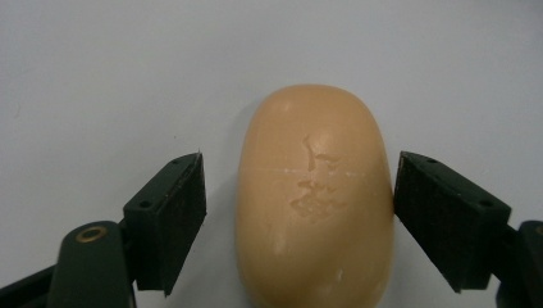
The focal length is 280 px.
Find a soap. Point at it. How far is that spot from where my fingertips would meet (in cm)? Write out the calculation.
Where the fingertips would meet: at (295, 172), depth ≈ 11.4 cm
Soap: at (315, 208), depth ≈ 9.3 cm
Forward = object depth - fingertip depth = 9.3 - 11.4 = -2.1 cm
Right of the fingertips ≈ 0.5 cm
Down from the fingertips ≈ 1.1 cm
Straight-line distance = √(forward² + right² + down²) = √((-2.1)² + 0.5² + 1.1²) = 2.4 cm
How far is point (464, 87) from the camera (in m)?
0.141
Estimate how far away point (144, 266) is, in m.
0.067
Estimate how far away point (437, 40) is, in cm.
15.3
